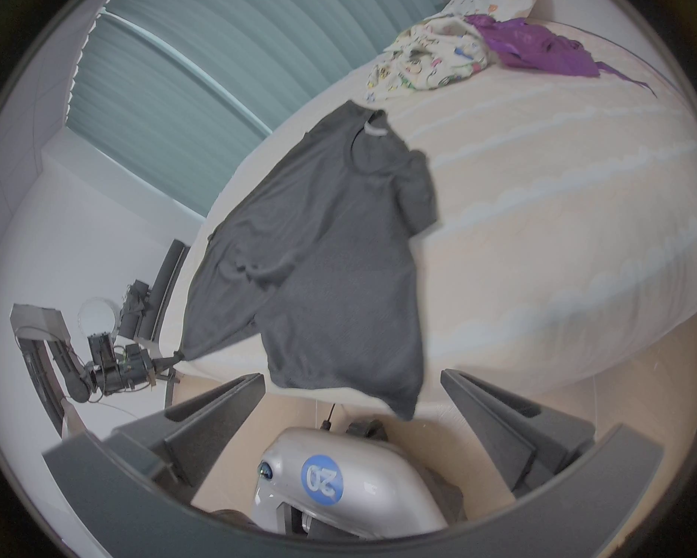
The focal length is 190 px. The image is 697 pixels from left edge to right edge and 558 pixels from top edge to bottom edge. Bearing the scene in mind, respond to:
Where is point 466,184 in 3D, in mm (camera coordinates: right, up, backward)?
(95, 75, -130)

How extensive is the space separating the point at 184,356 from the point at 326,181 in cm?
47.2

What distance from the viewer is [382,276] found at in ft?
0.447

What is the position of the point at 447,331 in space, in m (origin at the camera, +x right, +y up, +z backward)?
(0.058, -0.030, -0.103)

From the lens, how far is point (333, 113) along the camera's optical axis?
323 mm

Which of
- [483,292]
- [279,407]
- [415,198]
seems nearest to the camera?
[483,292]

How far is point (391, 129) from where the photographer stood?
0.220 meters

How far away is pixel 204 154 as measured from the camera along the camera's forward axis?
4.686 feet

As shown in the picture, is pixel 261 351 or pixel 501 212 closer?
pixel 501 212

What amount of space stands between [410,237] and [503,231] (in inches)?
2.55

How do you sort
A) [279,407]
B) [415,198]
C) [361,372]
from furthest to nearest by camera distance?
1. [279,407]
2. [415,198]
3. [361,372]

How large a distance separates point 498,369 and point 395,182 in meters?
0.167

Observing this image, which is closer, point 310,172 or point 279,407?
point 310,172

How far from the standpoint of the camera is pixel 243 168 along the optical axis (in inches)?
39.37

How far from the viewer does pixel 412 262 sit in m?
0.126

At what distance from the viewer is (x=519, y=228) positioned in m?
0.096

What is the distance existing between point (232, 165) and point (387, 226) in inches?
86.60

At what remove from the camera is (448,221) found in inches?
5.08

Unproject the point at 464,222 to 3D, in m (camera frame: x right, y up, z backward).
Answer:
(0.082, 0.040, -0.122)

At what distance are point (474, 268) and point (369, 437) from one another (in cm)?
44.1

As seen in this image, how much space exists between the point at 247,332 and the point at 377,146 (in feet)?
0.949

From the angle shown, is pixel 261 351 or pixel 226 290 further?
pixel 226 290

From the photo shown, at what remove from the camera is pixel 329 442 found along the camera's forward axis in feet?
0.966
